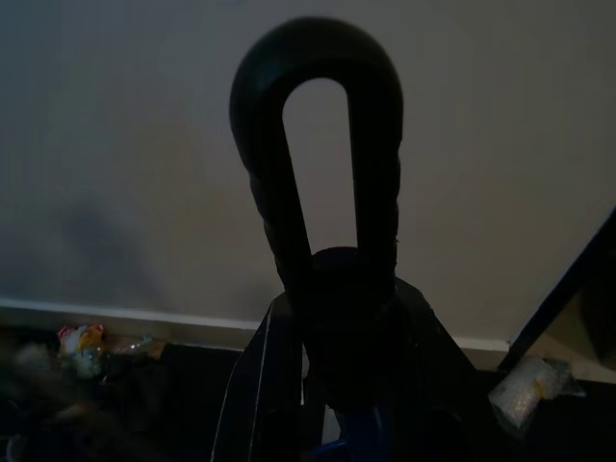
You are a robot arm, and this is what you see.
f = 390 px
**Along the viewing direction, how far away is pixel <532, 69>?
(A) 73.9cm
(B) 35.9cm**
B

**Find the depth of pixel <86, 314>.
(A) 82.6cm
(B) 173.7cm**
A

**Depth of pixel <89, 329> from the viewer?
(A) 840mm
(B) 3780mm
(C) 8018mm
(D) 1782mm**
A

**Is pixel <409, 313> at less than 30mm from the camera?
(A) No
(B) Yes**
A

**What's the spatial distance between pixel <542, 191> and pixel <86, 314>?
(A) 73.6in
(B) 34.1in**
B

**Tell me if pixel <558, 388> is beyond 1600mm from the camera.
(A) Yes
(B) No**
B

